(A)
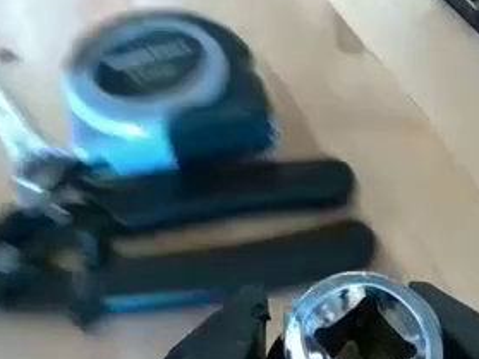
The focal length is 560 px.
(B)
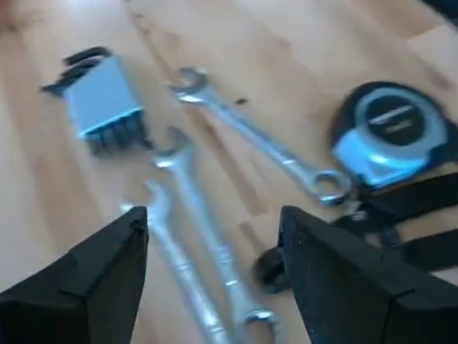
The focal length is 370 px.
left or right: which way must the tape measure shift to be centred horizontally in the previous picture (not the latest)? right
